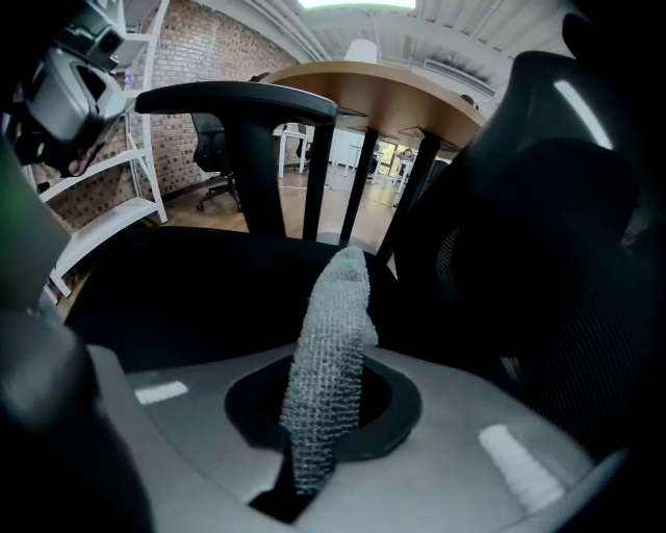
From where the camera is, is the spot at pixel (226,203) the more distant one compared to the spot at pixel (361,295)?
yes
Length of the straight line joining the spot at pixel (226,203) and the spot at pixel (281,140) in cm? Digits only.
145.4
The spot at pixel (272,127) vs the spot at pixel (281,140), which is nearer the lens?
spot at pixel (272,127)
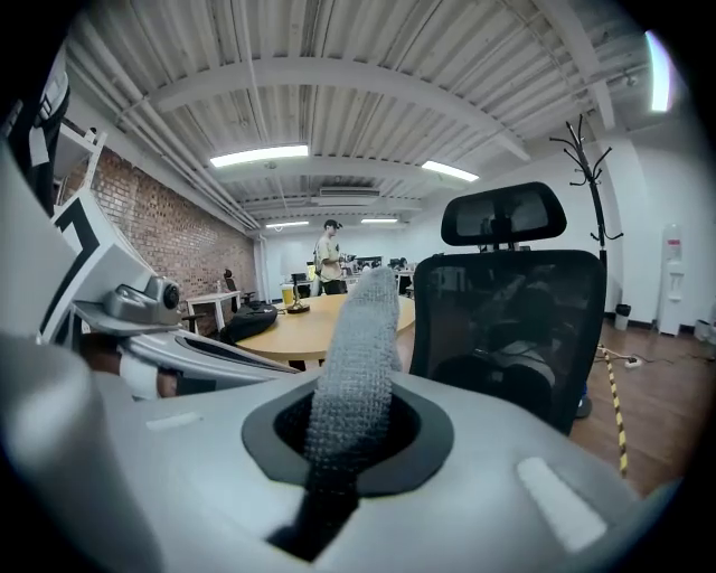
From where the camera is, is the spot at pixel (455,227) the more distant one compared to the spot at pixel (348,189)?
no
Length of the straight line joining the spot at pixel (272,244) and the spot at pixel (275,218) in cm? Digits only.
77.7
The spot at pixel (440,356) vs the spot at pixel (275,218), which is nearer the lens?
spot at pixel (440,356)
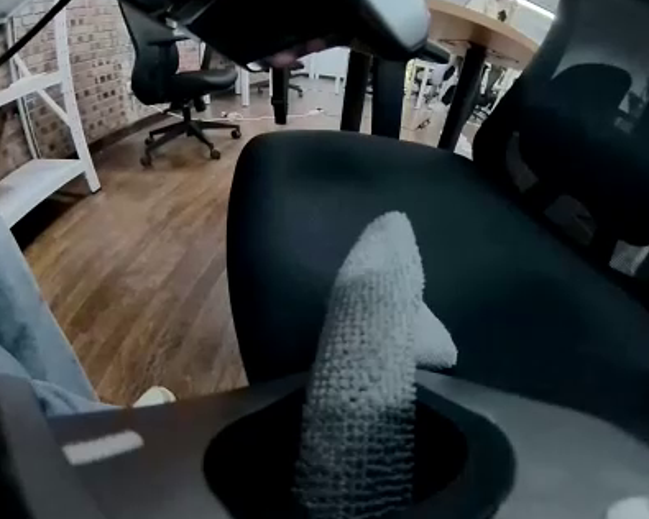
From where the camera is, is the grey knitted cloth located at (377,304) the more distant one compared to the spot at pixel (281,270)?
no
Length of the straight line joining the spot at pixel (304,332) and the grey knitted cloth located at (377,304) in cm? Digits only.
7.3
The spot at pixel (304,332) vs the spot at pixel (429,234), which is nearer the lens?
spot at pixel (304,332)
